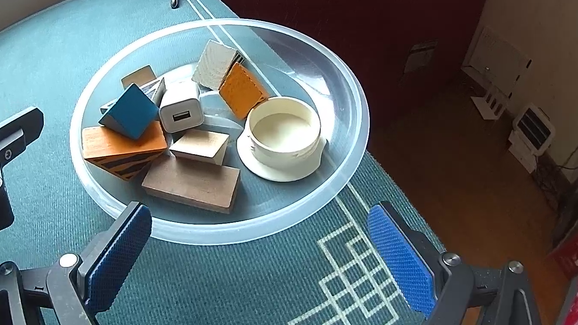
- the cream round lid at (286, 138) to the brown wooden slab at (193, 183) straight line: 2.8 inches
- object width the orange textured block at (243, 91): 1.2 inches
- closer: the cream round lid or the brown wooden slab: the brown wooden slab
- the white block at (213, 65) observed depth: 9.1 inches
